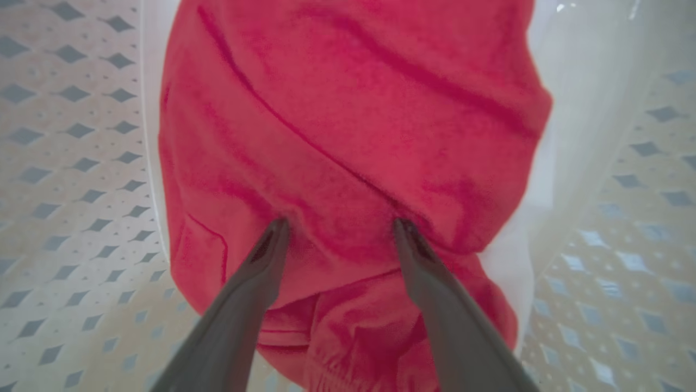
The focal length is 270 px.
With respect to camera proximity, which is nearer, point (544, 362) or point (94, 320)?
point (544, 362)

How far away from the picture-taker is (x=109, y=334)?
5.07 inches

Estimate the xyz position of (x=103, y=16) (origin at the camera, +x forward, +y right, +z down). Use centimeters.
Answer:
(9.4, -9.3, -6.7)

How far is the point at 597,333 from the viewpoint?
81 mm

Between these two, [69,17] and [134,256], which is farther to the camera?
[134,256]

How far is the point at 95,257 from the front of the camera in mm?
118

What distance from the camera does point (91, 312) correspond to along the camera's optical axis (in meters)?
0.12

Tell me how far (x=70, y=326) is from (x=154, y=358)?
5.5cm

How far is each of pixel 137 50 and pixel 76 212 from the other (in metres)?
0.07

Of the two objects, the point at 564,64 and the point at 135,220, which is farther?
the point at 135,220

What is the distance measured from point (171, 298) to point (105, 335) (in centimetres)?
3.4

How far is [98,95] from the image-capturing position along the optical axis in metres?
0.10

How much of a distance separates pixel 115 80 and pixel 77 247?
0.07 meters

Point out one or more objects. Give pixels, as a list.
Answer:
- red shorts (348,119)

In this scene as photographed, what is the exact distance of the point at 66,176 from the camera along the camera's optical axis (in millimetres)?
100

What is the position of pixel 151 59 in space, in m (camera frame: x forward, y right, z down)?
(0.114, -0.086, -0.058)

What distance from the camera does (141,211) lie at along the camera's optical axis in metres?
0.14

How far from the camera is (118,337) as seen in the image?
13.3 centimetres
